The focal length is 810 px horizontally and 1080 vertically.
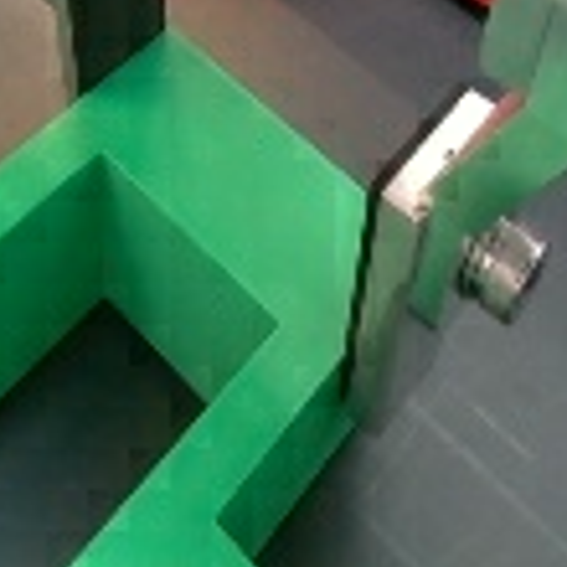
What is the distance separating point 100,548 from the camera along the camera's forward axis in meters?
0.11

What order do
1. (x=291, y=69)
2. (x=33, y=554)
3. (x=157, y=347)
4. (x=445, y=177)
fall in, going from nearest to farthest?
(x=445, y=177) < (x=33, y=554) < (x=157, y=347) < (x=291, y=69)

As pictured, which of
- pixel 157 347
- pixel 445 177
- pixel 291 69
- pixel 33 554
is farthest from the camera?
pixel 291 69

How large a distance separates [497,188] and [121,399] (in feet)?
0.26

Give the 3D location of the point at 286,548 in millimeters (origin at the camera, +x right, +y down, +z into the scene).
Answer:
(0, 37, 145)

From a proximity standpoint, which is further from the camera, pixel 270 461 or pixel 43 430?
pixel 43 430

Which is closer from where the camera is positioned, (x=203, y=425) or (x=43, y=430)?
(x=203, y=425)

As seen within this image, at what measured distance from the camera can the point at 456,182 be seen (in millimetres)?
111

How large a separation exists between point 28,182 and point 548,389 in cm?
11.0

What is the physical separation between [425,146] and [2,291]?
0.08m

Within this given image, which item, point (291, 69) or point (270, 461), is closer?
point (270, 461)

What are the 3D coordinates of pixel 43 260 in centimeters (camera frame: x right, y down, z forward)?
(-4.6, -0.3, 15.2)

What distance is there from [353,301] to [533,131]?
1.39 inches

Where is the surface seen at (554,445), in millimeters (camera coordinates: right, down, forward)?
(54, 25, 166)

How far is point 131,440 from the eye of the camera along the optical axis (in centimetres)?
15.2

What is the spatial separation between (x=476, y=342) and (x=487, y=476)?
0.082 ft

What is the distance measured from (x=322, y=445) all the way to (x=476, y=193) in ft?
0.16

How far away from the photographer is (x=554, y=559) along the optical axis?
0.502 feet

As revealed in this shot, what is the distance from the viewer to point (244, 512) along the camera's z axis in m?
0.13

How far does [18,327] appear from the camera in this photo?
0.15 metres

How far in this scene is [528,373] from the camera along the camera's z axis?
0.17m

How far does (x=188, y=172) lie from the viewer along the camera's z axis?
0.15m

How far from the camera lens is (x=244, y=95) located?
165 mm
